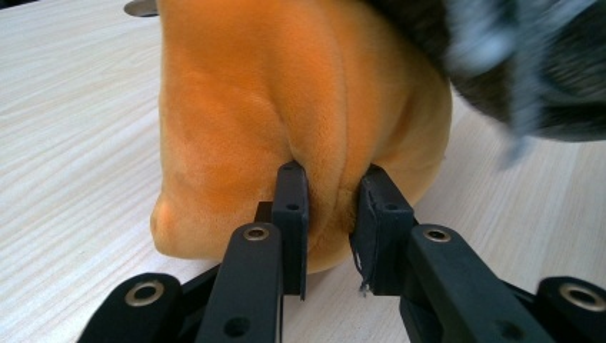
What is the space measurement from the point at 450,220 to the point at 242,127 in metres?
0.14

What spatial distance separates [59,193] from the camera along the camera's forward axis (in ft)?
0.58

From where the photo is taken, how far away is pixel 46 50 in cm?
26.8

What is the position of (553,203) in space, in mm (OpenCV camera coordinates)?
(161, 21, 198)

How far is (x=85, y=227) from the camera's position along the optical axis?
164 mm

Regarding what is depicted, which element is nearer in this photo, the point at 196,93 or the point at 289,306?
the point at 196,93

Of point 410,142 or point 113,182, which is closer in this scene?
point 410,142

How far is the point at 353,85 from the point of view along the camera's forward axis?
8.5cm

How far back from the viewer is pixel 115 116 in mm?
220

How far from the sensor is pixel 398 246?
0.08 m

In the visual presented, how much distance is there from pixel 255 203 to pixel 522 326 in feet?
0.24

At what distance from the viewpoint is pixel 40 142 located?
0.20 metres

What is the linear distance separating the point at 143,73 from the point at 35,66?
3.43 inches

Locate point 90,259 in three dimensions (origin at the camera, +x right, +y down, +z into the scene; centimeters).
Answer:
(-10.6, 4.4, 15.3)

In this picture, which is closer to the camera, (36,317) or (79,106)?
(36,317)

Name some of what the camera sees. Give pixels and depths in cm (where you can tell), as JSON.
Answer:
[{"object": "bench", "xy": [65, 143], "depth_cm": 20.1}, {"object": "orange cloth", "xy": [286, 107], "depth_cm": 8.8}, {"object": "grey cloth", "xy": [515, 57]}]

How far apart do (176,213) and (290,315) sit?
74mm

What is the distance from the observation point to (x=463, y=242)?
6.9cm
